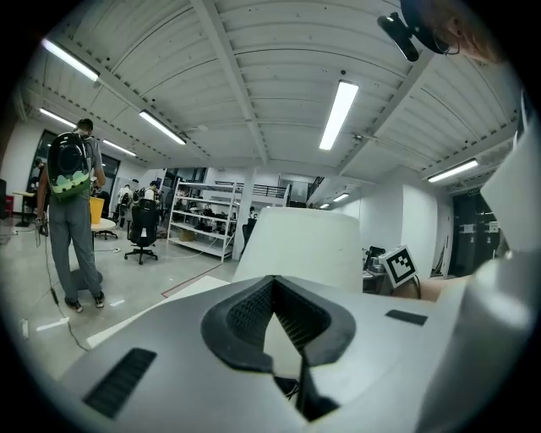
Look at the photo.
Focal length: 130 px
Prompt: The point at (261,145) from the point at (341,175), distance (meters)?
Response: 2.25

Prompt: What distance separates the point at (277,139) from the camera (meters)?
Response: 2.54

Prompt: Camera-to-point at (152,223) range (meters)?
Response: 1.86

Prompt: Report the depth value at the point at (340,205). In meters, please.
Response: 5.00

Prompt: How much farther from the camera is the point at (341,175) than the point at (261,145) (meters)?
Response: 0.50

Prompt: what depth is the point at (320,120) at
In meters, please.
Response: 1.79

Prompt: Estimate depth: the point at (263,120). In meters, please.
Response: 1.92

